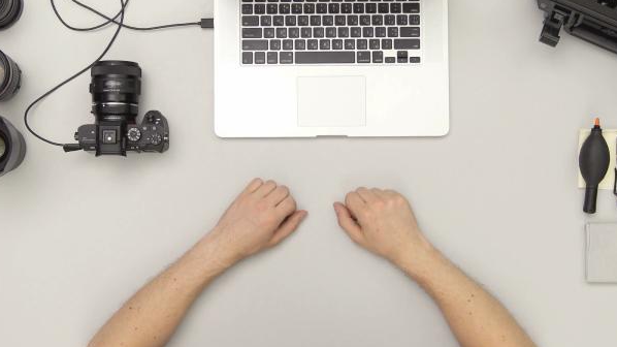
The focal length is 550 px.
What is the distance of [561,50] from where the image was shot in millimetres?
1108

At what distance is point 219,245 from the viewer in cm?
108

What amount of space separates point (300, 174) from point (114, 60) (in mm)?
440

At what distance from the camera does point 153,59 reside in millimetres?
1106

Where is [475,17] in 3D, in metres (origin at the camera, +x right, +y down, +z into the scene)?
(0.34, -0.32, 1.10)

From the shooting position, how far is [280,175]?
3.67ft

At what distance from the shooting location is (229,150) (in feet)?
3.65

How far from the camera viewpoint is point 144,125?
104 centimetres

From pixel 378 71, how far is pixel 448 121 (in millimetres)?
175

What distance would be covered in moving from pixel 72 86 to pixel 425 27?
2.40 feet

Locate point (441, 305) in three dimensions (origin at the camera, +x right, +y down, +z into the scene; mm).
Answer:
(257, 253, 1091)

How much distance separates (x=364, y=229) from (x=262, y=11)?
1.58 feet

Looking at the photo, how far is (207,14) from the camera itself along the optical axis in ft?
3.61

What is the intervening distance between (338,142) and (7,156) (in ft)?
2.09

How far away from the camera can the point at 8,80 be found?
103 centimetres

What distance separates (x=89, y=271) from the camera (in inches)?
44.2

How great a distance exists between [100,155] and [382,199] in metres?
0.56

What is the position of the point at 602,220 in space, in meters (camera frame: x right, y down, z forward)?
(0.59, 0.09, 1.12)
